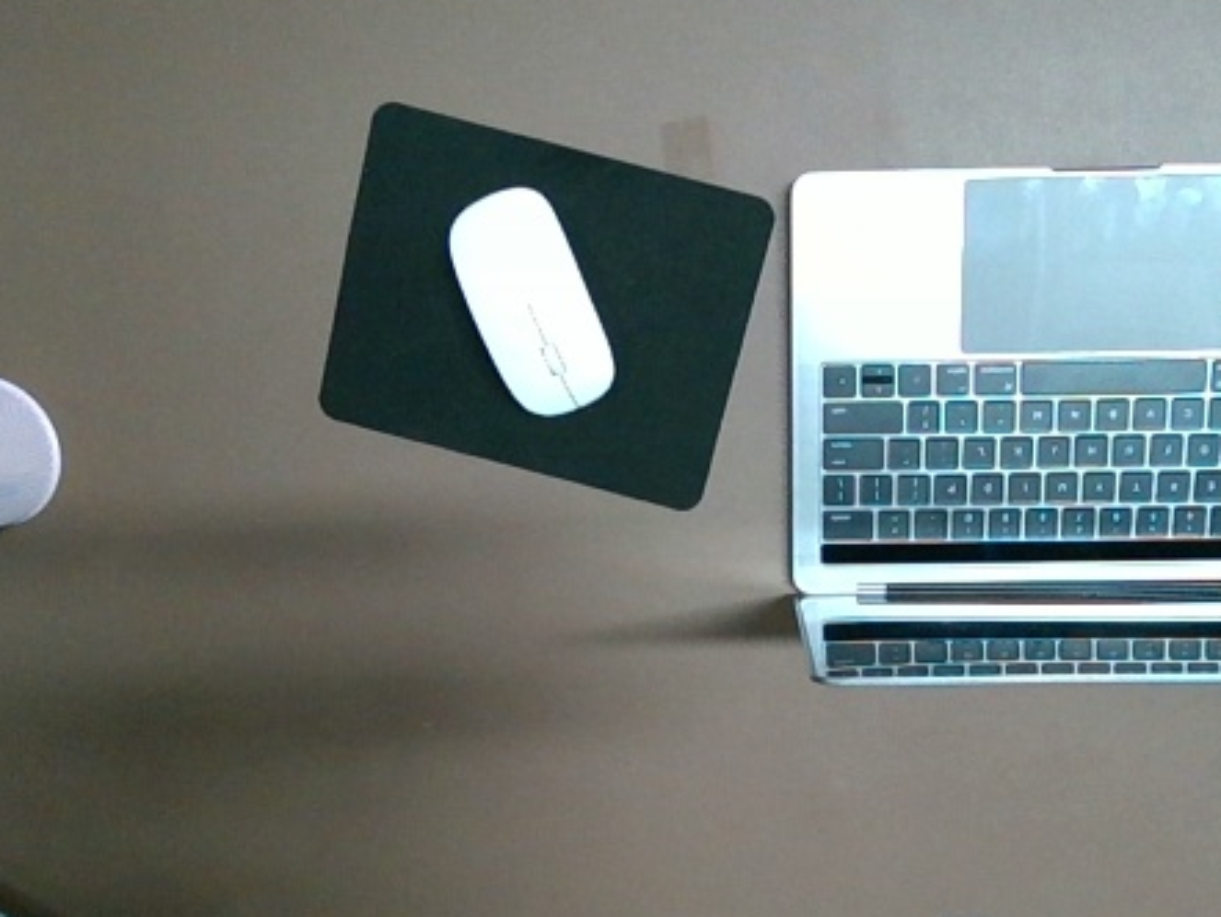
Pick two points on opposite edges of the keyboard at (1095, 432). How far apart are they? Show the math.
Physical span ≈ 9.9 cm
Endpoints: (1095, 359), (1097, 555)
Span in pixels = √((1097 − 1095)² + (555 − 359)²) = 196 px
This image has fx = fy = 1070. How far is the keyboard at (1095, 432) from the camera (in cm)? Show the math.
Distance = focal length × physical span ÷ span in pixels = 1070 × 9.9 ÷ 196 = 54.0 cm
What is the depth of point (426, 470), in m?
0.562
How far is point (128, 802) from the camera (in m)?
0.607
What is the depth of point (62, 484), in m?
0.573
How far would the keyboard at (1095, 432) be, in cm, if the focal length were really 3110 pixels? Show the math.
Distance = focal length × physical span ÷ span in pixels = 3110 × 9.9 ÷ 196 = 157.1 cm
